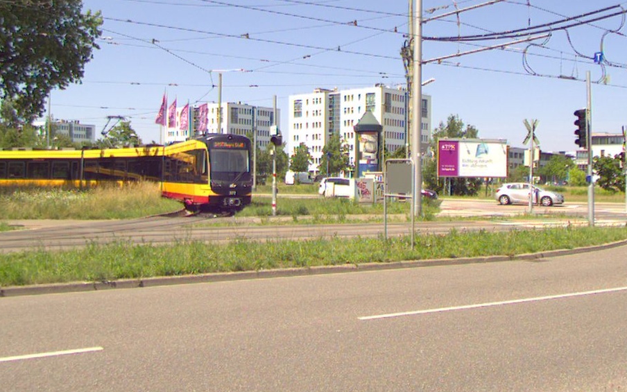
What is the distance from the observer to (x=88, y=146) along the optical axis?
48.3 meters

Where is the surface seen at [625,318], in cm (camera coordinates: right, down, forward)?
(336, 126, 763)

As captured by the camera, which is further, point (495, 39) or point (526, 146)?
point (526, 146)

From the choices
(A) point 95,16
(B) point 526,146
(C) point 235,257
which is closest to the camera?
(C) point 235,257

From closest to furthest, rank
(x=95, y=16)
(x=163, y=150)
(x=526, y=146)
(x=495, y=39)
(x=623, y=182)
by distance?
(x=495, y=39) < (x=526, y=146) < (x=95, y=16) < (x=163, y=150) < (x=623, y=182)

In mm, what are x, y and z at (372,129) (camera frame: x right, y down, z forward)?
(3285, -3657, 38878)

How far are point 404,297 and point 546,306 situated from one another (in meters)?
1.69

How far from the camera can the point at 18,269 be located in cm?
930

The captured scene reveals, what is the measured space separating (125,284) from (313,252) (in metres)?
3.94

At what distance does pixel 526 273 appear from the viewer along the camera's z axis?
11.2 m

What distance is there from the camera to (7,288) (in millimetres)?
8993

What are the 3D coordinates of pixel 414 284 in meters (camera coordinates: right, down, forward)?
(1.43, 1.21, 9.96)

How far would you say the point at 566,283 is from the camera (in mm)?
10358

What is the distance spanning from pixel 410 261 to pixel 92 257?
5.63 meters

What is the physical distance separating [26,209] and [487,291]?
666 inches

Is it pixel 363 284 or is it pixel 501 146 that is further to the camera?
pixel 501 146

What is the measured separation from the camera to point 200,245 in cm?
1175

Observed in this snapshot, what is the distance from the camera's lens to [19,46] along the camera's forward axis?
34309 millimetres

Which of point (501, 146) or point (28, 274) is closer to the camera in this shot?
point (28, 274)

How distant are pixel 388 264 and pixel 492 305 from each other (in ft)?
13.1

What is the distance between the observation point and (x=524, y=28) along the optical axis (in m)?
21.8

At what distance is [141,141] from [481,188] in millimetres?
34328

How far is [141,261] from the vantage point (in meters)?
10.5
